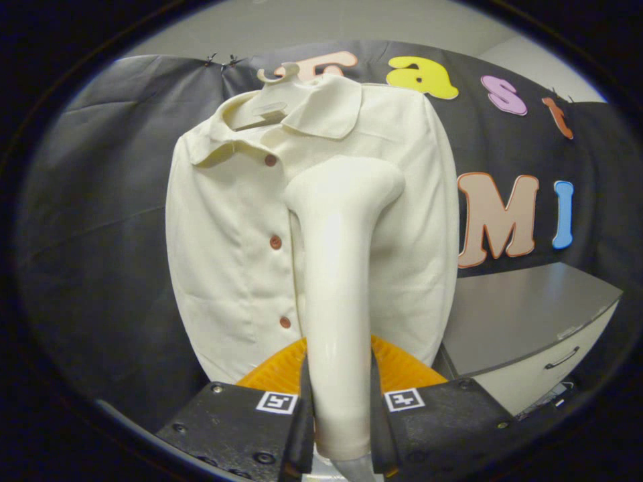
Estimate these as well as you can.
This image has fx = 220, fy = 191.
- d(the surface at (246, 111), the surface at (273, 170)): 14.3 centimetres
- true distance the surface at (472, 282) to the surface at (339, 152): 44.9 centimetres
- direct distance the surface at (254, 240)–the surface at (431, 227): 18.8 centimetres
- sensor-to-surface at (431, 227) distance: 19.3 centimetres
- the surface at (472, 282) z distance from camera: 41.7 centimetres
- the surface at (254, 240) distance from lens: 24.0 centimetres
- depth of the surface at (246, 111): 24.9 centimetres
